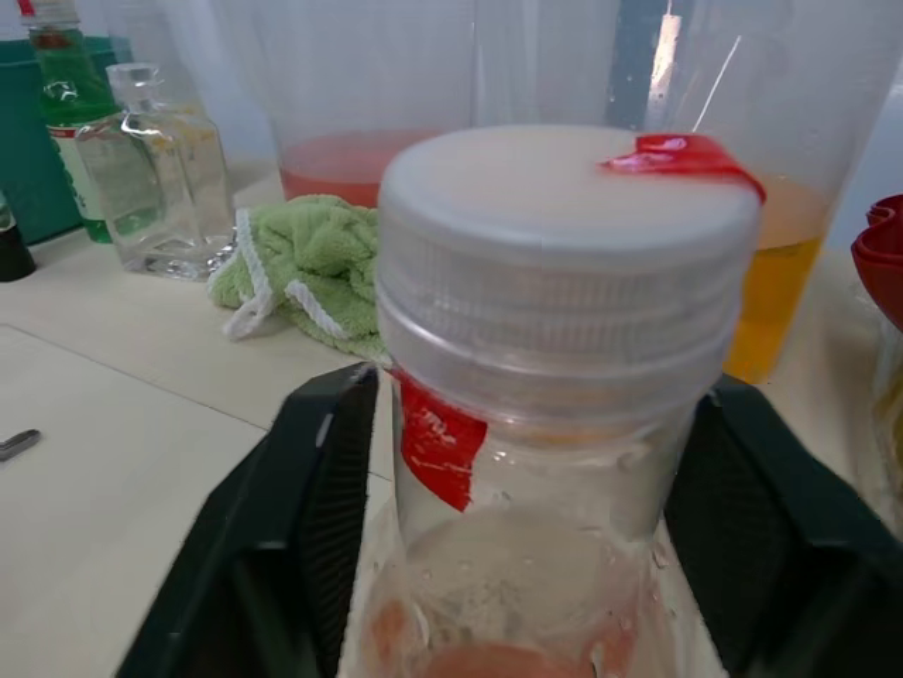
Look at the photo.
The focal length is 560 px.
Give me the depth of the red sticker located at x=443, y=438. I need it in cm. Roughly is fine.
I'd say 7 cm.
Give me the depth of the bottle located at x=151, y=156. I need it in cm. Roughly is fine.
I'd say 41 cm.
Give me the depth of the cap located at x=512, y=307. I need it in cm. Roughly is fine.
I'd say 5 cm.
